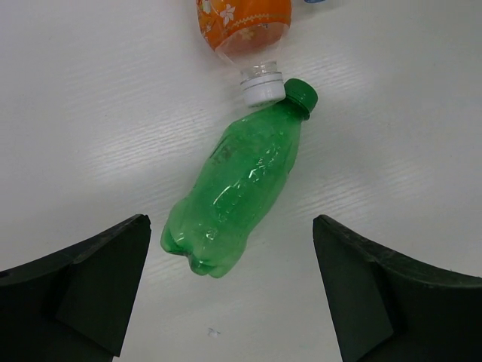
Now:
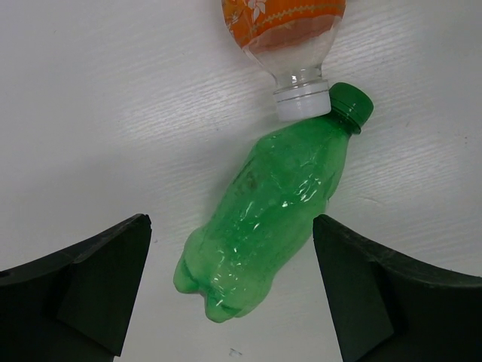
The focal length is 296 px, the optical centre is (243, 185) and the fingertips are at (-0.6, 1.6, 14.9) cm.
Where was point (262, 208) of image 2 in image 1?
[235, 175]
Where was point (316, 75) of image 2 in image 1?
[273, 68]
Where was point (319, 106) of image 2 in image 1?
[277, 91]
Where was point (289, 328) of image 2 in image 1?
[262, 304]
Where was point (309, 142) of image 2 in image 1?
[270, 122]
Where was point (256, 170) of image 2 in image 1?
[229, 144]
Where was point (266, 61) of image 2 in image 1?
[234, 58]
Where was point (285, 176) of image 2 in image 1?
[253, 147]
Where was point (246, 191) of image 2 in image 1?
[222, 160]
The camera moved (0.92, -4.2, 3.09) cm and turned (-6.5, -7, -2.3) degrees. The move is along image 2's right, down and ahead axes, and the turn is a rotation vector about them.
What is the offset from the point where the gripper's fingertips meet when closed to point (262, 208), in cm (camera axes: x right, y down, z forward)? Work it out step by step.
In image 1: (235, 175)
Lens distortion: small
Corrected for the turn = (235, 175) rotated by (6.5, 7, 2.3) degrees = (272, 141)
Shift in y = 141 - 208 = -67 px
Pixels from centre = 141 - 185 = -44 px
Depth = (focal length * move down - pixels from centre * move ahead) / shift = (296 * (-4.2) - (-44) * 3.09) / (-67) = (-1243.2 - (-135.96)) / (-67) = -1107.24 / (-67) = 16.5 cm
Right of the camera = (x - centre x) * depth / focal length = (262 - 243) * 16.5 / 296 = 1.1 cm
Down from the camera = (y - centre y) * depth / focal length = (208 - 185) * 16.5 / 296 = 1.3 cm
From the fingertips = (right, down, depth) - fingertips = (1.1, 1.3, 16.5) - (-0.6, 1.6, 14.9) = (1.7, -0.3, 1.6) cm
Between the fingers? maybe
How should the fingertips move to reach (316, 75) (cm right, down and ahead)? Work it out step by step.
In image 1: (273, 68)
Lens distortion: small
Corrected for the turn = (273, 68) rotated by (6.5, 7, 2.3) degrees = (319, 26)
Shift in y = 26 - 75 = -49 px
Pixels from centre = 26 - 185 = -159 px
Depth = (focal length * move down - pixels from centre * move ahead) / shift = (296 * (-4.2) - (-159) * 3.09) / (-49) = (-1243.2 - (-491.31)) / (-49) = -751.89 / (-49) = 15.3 cm
Right of the camera = (x - centre x) * depth / focal length = (316 - 243) * 15.3 / 296 = 3.8 cm
Down from the camera = (y - centre y) * depth / focal length = (75 - 185) * 15.3 / 296 = -5.7 cm
From the fingertips = (right, down, depth) - fingertips = (3.8, -5.7, 15.3) - (-0.6, 1.6, 14.9) = (4.4, -7.3, 0.4) cm
Between the fingers? no
